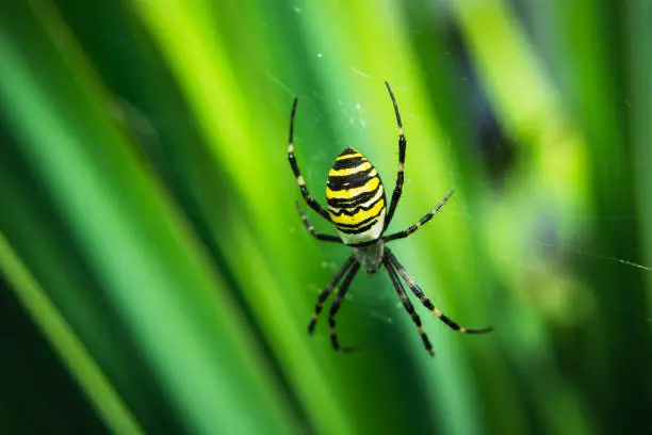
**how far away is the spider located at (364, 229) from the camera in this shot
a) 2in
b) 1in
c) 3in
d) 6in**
d)

